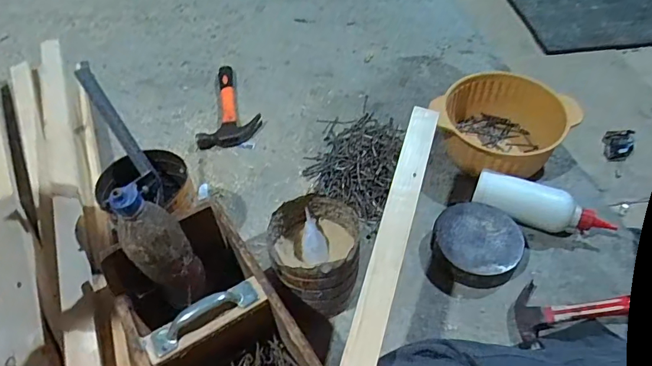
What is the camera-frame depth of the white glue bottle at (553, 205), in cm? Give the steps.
Opposite edges: (477, 183), (616, 229)
Actual size across the view ≈ 23.7 cm
Apparent size = √((616 − 477)² + (229 − 183)²) = 146 px
Focal length ≈ 470 px
Depth = focal length × actual size / apparent size = 470 × 23.7 / 146 = 76.3 cm
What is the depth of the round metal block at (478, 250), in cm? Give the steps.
Opposite edges: (431, 245), (525, 245)
Actual size across the view ≈ 14.8 cm
Apparent size = 525 − 431 = 94 px
Depth = focal length × actual size / apparent size = 470 × 14.8 / 94 = 74.0 cm
